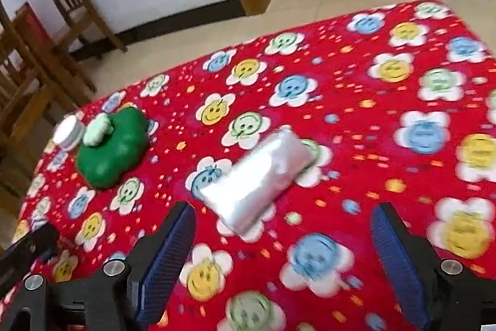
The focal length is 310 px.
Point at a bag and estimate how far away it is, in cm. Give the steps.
Location: (256, 181)
Opposite edges: (218, 216), (295, 134)
Size in pixels = sqrt((295 - 218)^2 + (216 - 134)^2) = 112 px
True size: about 6.9 cm
Distance = focal length * true size / size in pixels = 310 * 6.9 / 112 = 19.1 cm
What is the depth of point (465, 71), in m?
0.215
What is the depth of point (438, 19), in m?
0.267
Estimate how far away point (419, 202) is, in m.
0.164
